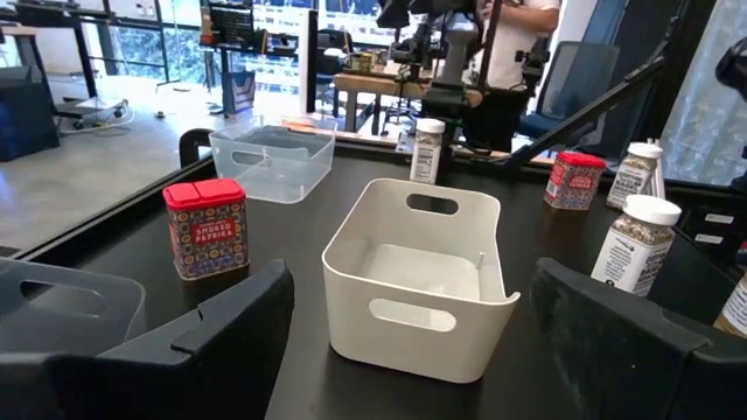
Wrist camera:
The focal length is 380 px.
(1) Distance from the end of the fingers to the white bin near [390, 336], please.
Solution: 19.9 cm.
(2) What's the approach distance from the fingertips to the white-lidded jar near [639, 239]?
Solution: 24.2 cm.
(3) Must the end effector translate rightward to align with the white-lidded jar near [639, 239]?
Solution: Yes.
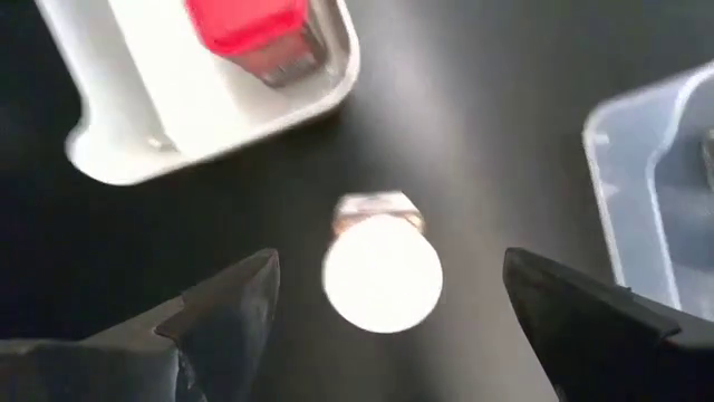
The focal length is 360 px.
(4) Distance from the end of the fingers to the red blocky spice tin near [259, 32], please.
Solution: 11.4 cm.
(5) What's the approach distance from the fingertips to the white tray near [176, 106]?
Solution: 14.8 cm.
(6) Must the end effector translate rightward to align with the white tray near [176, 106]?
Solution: No.
